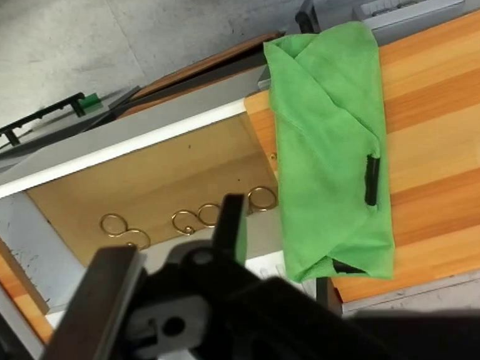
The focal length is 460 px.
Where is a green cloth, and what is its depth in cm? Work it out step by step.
Pixel: (326, 100)
Opposite edges: (278, 159), (386, 148)
Size in pixels = √((386 - 278)² + (159 - 148)²) = 109 px
True size ≈ 9.9 cm
Depth = focal length · true size / size in pixels = 460 · 9.9 / 109 = 41.8 cm
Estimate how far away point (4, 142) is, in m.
1.155
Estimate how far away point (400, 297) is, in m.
0.482
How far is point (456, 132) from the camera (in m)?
0.408
